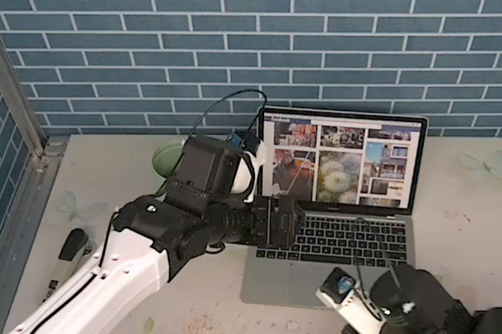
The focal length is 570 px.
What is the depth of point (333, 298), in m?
0.668
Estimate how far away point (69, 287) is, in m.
0.502
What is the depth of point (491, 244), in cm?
106.0
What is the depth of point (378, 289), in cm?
60.3
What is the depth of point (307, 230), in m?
1.073
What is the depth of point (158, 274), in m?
0.551
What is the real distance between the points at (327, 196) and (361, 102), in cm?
23.9
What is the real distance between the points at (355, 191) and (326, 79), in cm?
23.6
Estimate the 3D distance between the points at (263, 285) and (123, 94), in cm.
50.3
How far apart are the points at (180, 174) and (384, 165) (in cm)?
51.7
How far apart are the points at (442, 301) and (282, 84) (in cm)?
68.9
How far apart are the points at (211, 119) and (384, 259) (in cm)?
48.8
